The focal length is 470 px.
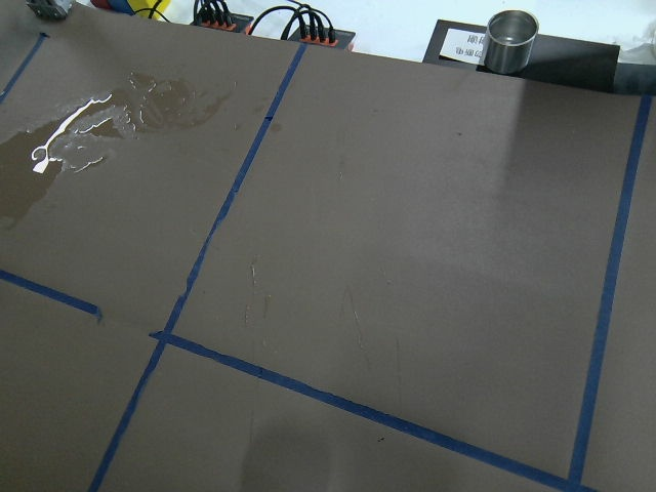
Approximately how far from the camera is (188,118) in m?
0.592

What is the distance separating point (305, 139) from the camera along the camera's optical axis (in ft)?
1.810

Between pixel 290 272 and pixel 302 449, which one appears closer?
pixel 302 449

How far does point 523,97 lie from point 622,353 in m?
0.282

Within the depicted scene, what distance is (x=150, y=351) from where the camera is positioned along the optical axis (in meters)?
0.487

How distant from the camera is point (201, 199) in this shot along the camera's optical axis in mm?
546

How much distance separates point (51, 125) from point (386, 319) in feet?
1.669

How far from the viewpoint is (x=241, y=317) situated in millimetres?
485

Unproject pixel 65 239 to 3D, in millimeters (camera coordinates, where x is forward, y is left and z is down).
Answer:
(555, 310, -6)

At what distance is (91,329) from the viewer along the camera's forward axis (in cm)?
50.6

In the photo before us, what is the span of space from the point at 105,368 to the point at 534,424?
1.364 feet

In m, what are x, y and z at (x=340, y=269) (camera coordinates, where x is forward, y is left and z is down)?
(0.487, -0.012, 0.025)

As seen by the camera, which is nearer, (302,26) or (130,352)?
(130,352)

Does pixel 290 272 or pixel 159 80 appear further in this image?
pixel 159 80

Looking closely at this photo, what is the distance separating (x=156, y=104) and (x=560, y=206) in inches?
19.44

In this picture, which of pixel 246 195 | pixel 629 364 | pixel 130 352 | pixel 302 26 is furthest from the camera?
pixel 302 26

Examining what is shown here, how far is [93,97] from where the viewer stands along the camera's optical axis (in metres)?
0.631

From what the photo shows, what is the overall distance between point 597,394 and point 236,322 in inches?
13.29

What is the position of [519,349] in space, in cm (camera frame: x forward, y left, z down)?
(43.1, -17.2, 9.5)

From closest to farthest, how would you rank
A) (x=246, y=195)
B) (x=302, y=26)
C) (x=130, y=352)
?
1. (x=130, y=352)
2. (x=246, y=195)
3. (x=302, y=26)

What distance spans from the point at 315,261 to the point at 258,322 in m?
0.084

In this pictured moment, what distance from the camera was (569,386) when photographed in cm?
41.2

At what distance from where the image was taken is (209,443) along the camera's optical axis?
44.3cm
